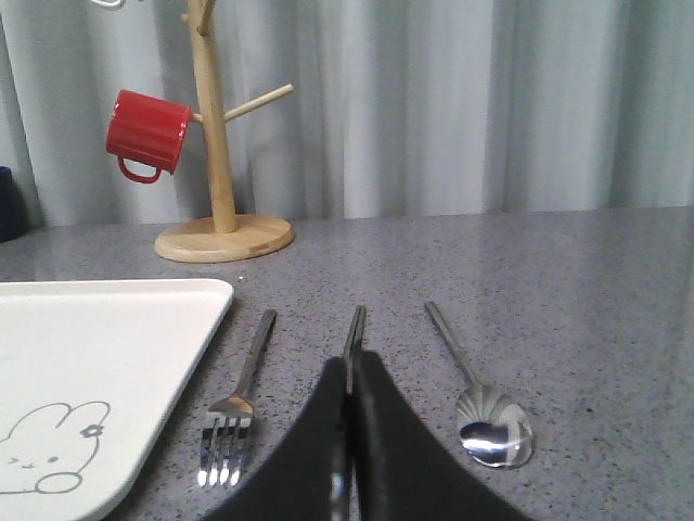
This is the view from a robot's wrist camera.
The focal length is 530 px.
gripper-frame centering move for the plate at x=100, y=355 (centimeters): left 16.7, down 12.2
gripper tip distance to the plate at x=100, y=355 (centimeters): 29.6
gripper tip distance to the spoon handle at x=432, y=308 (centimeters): 30.0
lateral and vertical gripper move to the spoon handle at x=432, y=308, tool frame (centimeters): right 6.3, down 11.6
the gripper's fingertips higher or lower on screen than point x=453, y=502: higher
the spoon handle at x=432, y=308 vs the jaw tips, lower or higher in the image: higher
